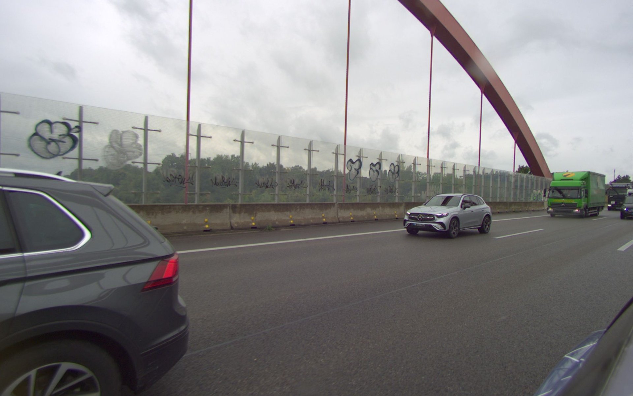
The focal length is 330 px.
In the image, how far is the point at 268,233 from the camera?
12447 mm

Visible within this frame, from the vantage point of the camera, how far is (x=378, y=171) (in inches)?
813

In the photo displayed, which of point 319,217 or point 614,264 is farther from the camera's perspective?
point 319,217

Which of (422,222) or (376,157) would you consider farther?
(376,157)

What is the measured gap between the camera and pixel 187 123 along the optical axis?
42.5 feet

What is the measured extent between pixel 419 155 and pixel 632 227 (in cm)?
1181

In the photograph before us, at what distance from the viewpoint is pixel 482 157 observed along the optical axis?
33.5 meters

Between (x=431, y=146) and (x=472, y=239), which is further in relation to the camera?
(x=431, y=146)

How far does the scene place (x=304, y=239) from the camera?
1100 cm

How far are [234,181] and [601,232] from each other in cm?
1590

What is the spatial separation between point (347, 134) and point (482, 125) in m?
19.9

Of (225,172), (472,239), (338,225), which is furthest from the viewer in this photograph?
(338,225)

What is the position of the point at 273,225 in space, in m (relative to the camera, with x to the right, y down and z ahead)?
(-1.65, 1.28, 13.75)

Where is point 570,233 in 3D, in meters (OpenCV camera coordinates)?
(10.60, 1.56, 13.41)

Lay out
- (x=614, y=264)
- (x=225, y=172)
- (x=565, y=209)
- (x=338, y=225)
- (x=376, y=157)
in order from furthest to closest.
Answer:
(x=565, y=209)
(x=376, y=157)
(x=338, y=225)
(x=225, y=172)
(x=614, y=264)

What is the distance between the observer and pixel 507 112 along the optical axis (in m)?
37.4

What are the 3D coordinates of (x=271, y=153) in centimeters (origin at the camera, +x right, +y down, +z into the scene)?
(-195, -189, 1570)

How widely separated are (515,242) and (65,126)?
15046mm

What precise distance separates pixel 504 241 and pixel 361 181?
32.5 ft

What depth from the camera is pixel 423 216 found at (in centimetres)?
1228

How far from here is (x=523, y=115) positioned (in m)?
39.1

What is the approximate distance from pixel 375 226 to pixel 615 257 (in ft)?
28.8

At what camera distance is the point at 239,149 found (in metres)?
14.3
